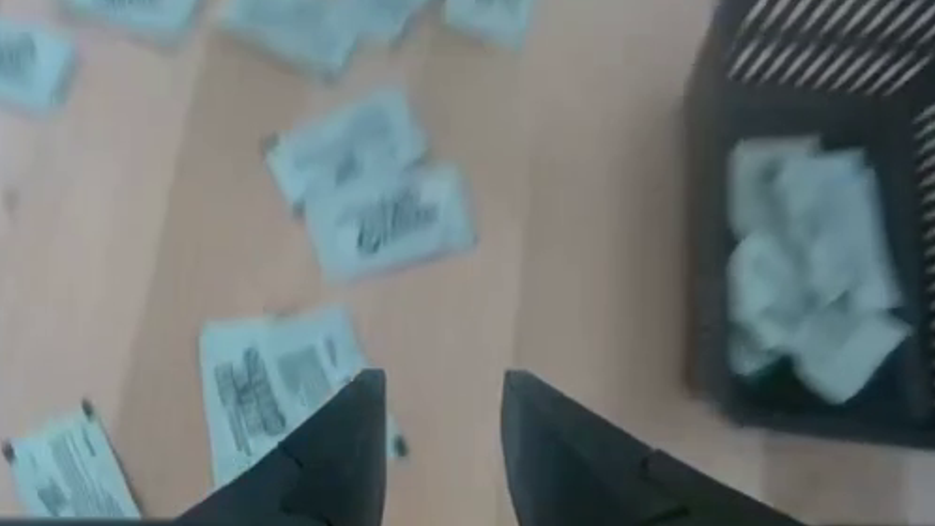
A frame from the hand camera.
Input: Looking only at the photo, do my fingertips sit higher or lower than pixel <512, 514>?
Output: higher
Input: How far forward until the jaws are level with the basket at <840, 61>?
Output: about 15 cm
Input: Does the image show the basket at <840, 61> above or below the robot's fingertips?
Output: above
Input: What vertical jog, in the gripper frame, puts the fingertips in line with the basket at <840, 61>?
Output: up by 7 cm
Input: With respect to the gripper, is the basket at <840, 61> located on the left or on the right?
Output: right
